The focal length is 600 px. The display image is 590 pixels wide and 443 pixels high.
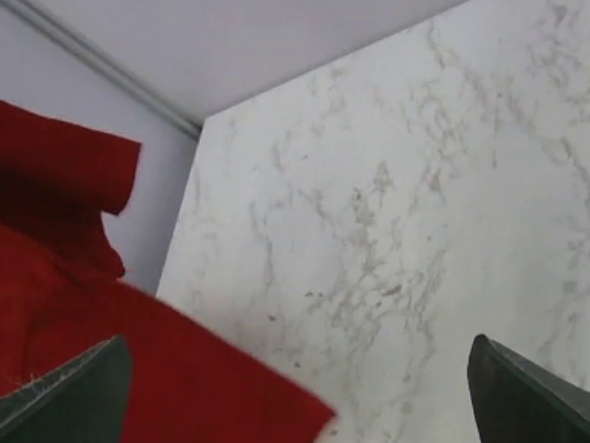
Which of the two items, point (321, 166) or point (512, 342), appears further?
point (321, 166)

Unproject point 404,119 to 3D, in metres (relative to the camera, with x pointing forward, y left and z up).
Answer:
(0.782, -0.141, 0.130)

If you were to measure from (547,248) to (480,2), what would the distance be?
1.236 feet

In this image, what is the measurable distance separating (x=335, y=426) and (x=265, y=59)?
0.602m

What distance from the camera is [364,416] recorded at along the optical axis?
616mm

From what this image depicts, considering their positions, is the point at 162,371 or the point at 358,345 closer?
the point at 162,371

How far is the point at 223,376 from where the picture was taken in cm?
34.2

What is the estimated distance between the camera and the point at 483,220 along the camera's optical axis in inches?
24.77

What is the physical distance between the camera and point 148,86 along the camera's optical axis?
43.41 inches

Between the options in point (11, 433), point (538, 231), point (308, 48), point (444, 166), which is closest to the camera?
point (11, 433)

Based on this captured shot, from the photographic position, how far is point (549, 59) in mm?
670

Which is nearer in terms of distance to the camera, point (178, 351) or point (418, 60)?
point (178, 351)

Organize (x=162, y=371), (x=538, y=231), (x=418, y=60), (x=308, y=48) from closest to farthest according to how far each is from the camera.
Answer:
1. (x=162, y=371)
2. (x=538, y=231)
3. (x=418, y=60)
4. (x=308, y=48)

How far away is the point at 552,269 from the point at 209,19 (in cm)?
63.1

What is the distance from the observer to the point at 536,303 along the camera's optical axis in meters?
0.548

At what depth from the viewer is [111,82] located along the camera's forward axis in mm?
1076

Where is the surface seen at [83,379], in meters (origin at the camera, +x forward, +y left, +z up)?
(0.119, 0.042, -0.032)

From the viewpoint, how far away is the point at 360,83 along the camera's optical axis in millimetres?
879

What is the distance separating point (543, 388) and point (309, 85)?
89.4cm

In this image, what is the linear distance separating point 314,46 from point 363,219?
12.92 inches

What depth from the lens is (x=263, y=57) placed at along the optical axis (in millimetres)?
983

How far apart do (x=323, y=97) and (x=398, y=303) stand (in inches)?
15.48

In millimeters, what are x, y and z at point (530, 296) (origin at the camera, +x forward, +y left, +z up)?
(555, -221, -70)
